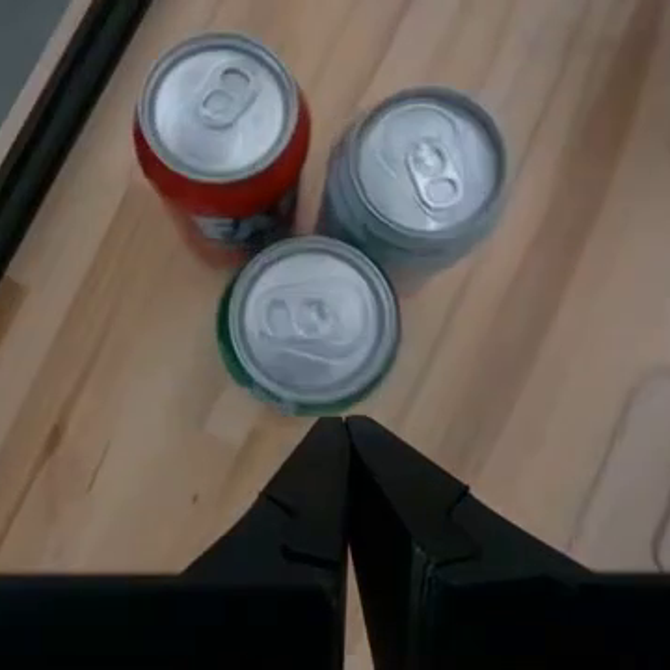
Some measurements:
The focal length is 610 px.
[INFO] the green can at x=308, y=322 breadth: 5.8cm
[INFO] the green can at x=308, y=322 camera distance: 19.5cm
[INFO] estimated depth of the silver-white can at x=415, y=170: 20.1cm
